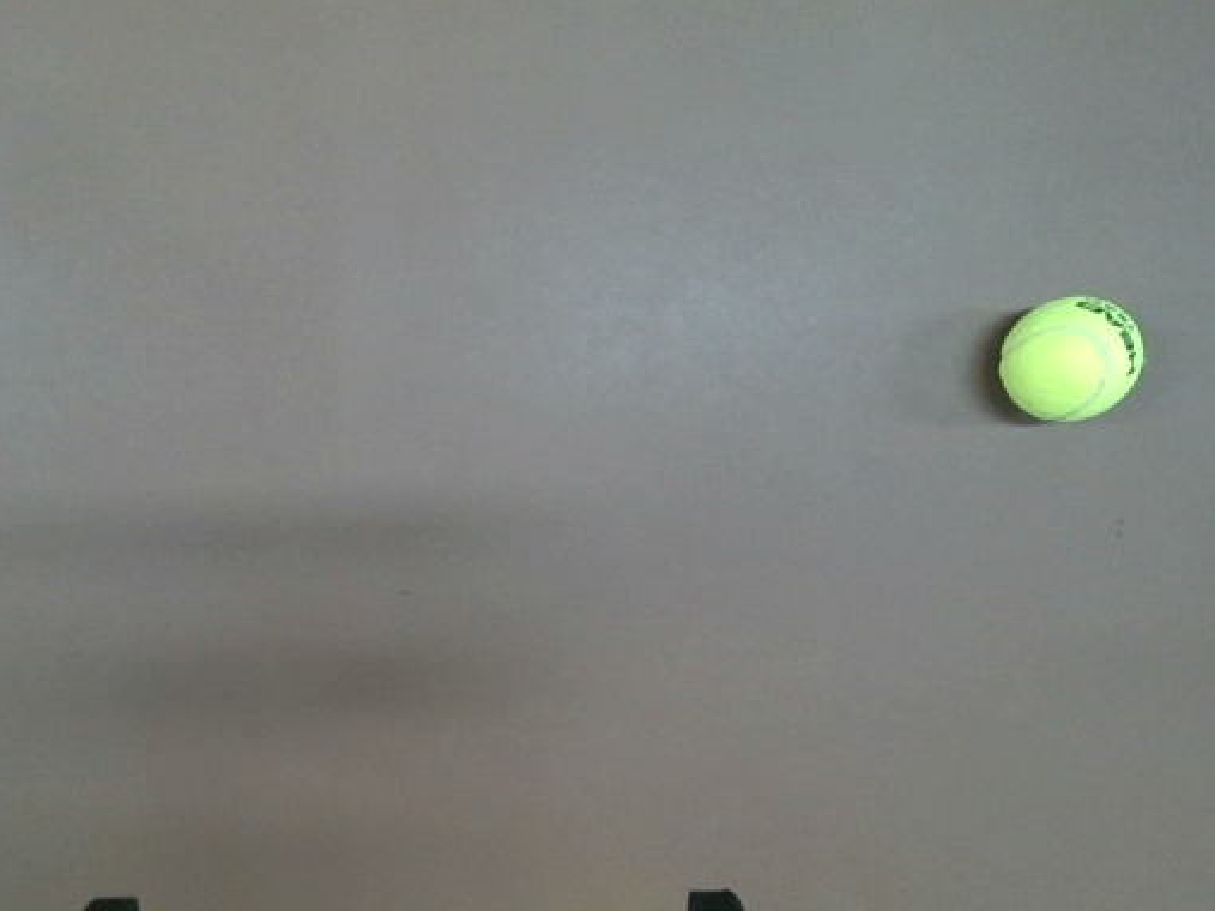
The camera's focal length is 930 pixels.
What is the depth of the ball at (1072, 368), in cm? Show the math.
Real size ≈ 6.5 cm
Edge pixels: (1061, 298), (1081, 419)
Apparent size = √((1081 - 1061)² + (419 - 298)²) = 123 px
Depth = focal length × real size / apparent size = 930 × 6.5 / 123 = 49.1 cm
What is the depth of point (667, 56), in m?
0.514
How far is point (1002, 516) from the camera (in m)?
0.551
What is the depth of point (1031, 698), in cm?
57.1
